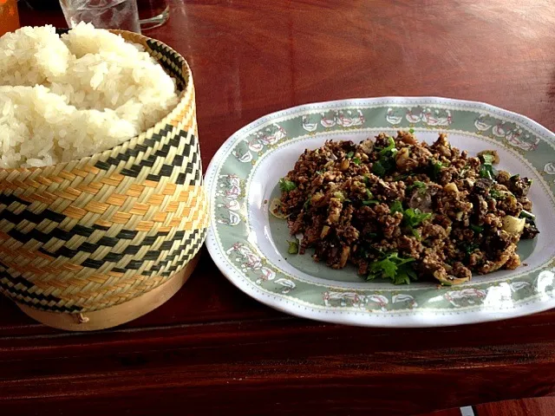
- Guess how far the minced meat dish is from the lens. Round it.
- ~56 cm
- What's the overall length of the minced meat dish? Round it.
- ~18 cm
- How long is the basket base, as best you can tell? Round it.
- ~10 cm
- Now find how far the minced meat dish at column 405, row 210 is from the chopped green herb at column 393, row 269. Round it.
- ~5 cm
